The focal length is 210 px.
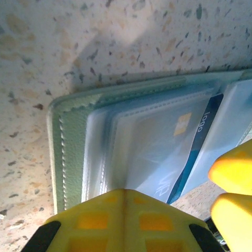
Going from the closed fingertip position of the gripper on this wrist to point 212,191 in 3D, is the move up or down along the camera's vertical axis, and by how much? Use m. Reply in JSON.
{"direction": "down", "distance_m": 0.046}

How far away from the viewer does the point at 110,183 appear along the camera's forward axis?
0.276 feet

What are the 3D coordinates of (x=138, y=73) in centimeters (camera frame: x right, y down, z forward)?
(0.4, -1.9, 7.3)

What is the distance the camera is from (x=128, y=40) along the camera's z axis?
2.47 inches

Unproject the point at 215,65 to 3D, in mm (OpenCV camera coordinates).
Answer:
(43, -29, 98)

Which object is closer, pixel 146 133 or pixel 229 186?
pixel 146 133

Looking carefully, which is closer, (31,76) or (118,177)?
(31,76)

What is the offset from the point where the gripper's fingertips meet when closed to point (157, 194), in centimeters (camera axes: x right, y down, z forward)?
(1.8, 0.5, 2.3)

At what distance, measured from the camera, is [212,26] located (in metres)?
0.081

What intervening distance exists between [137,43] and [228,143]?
0.120 m

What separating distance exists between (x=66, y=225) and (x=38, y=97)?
0.129 ft

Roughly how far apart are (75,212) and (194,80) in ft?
0.236

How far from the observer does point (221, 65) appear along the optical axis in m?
0.101

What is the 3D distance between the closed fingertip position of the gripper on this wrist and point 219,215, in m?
0.044

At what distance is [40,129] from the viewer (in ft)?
0.207

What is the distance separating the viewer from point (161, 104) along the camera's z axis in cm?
7.6

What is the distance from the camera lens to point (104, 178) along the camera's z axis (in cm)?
8.3

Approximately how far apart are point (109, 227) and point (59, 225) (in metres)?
0.016

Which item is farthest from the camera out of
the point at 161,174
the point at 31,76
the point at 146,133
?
the point at 161,174

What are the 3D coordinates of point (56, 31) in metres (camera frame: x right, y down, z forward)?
(-0.017, -0.023, 0.050)

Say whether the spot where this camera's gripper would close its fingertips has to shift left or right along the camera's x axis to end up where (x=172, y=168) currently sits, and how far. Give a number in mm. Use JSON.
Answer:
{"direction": "right", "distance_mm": 25}

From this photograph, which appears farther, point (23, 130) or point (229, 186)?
point (229, 186)

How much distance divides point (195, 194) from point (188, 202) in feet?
0.040

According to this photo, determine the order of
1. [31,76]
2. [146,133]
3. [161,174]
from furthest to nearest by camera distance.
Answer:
[161,174] > [146,133] > [31,76]

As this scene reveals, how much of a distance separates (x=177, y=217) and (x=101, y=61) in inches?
2.18

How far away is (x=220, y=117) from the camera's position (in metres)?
0.115

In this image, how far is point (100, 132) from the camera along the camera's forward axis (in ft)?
0.229
